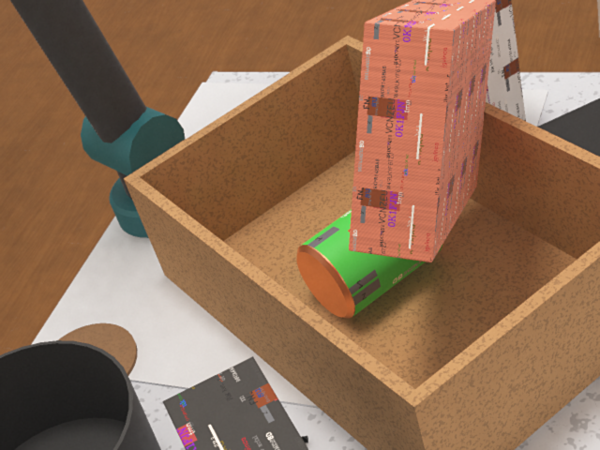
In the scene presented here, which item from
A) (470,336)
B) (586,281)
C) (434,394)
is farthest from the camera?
(470,336)

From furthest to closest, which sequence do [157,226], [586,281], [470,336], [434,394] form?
1. [157,226]
2. [470,336]
3. [586,281]
4. [434,394]

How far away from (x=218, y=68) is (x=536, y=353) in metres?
1.76

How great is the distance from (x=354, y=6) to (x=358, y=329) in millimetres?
1683

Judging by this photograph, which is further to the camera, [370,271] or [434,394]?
[370,271]

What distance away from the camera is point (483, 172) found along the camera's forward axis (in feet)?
3.31

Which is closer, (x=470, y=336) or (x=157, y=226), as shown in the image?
(x=470, y=336)

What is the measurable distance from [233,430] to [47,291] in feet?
4.60

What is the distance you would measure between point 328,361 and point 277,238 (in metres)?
0.26

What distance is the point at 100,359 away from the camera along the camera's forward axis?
894mm

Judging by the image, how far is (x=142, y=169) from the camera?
1.00 meters

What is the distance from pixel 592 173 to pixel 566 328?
135 millimetres

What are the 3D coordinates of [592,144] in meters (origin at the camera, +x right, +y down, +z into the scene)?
(0.267, -0.073, 1.048)

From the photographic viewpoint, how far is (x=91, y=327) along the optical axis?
3.413 feet

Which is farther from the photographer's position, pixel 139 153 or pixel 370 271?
pixel 139 153

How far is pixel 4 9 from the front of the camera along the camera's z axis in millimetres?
2921

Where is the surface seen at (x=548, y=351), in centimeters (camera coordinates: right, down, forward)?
(17.7, 9.0, 81.4)

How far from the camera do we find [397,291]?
0.99 meters

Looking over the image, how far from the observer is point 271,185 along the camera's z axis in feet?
3.60

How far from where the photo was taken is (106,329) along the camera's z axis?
1.03m

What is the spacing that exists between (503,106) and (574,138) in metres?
0.07

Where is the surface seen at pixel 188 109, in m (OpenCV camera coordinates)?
(-0.124, -0.129, 1.277)

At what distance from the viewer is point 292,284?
1024 mm
